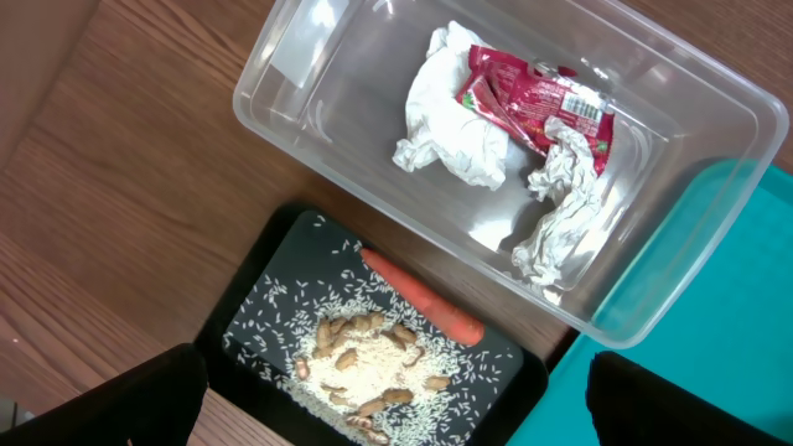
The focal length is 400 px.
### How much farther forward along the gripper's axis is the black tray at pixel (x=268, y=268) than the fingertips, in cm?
24.9

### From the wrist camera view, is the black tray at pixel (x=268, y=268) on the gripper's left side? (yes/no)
Yes

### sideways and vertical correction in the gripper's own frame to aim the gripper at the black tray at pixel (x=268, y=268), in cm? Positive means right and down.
(-12.1, 13.0)

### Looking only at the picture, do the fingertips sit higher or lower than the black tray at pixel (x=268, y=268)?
Lower

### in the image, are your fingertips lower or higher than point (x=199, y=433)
Higher

